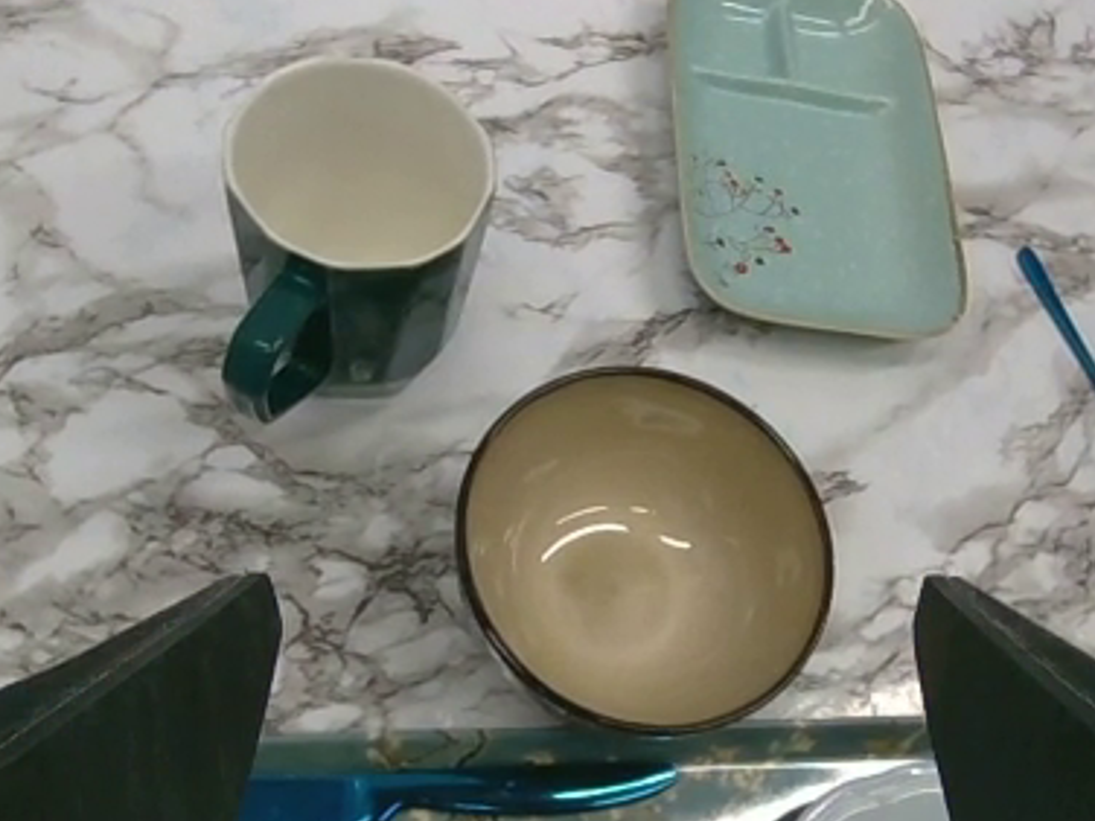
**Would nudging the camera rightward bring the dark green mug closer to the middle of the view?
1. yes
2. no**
2.

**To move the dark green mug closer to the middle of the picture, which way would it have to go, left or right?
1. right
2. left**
1.

